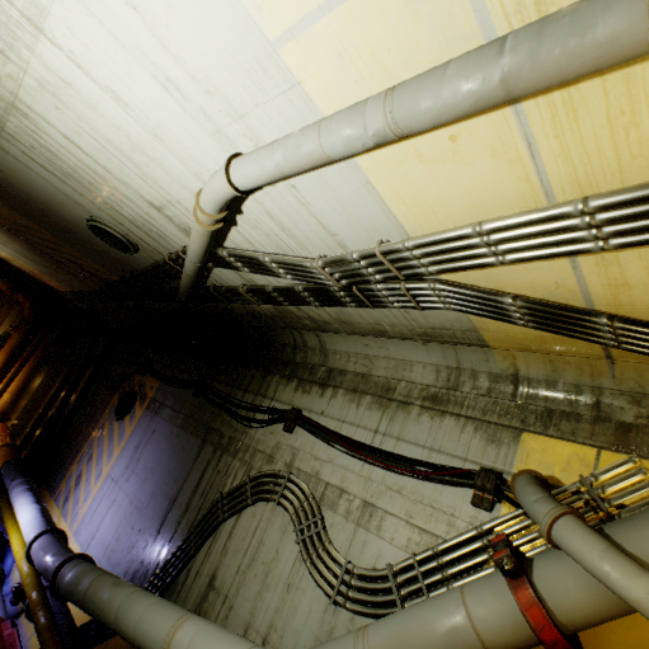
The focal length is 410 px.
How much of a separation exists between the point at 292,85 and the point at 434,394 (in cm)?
379

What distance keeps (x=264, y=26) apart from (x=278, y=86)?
0.35m

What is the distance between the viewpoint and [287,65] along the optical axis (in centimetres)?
235

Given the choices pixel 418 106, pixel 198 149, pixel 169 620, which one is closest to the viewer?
pixel 418 106

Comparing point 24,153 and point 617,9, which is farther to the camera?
point 24,153

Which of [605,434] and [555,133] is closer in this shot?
[555,133]

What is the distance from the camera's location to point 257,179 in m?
2.96

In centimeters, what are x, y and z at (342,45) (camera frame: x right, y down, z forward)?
(9, -144, 212)

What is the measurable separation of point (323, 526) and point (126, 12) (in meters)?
5.14

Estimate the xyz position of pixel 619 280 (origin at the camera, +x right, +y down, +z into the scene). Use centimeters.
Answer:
(197, -30, 283)

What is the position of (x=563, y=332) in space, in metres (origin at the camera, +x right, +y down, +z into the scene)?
(1.96, 0.07, 3.45)

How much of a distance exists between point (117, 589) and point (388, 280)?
4992mm

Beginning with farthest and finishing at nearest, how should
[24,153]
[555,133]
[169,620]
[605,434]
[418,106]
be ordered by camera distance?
1. [24,153]
2. [169,620]
3. [605,434]
4. [555,133]
5. [418,106]

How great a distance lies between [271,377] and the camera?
715 centimetres

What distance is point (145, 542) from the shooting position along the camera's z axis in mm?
6854

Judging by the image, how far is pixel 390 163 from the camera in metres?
2.70

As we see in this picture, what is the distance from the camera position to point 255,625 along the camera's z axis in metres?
4.83

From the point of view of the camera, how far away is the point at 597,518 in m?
3.48

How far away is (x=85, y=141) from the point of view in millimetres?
4050

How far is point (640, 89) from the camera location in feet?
5.88

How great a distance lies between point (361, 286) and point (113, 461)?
25.9ft

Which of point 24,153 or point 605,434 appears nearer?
point 605,434

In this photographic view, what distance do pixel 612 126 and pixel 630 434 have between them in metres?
2.90
